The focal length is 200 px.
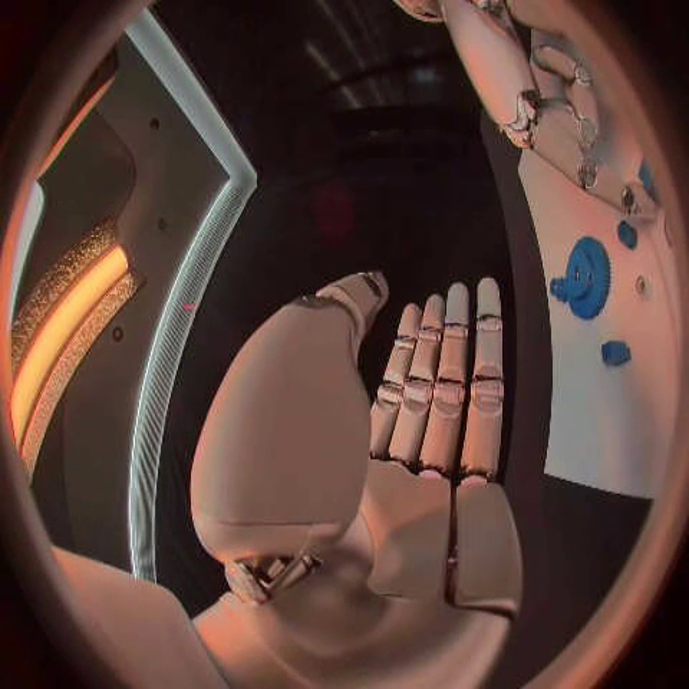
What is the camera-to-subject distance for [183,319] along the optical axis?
3.046ft

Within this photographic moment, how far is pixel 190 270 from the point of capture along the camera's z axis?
0.945 meters

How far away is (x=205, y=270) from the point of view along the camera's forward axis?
102.4 centimetres

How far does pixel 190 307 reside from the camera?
3.149 feet

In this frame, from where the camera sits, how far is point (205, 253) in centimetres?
101.3

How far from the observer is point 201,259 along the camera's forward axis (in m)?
0.996
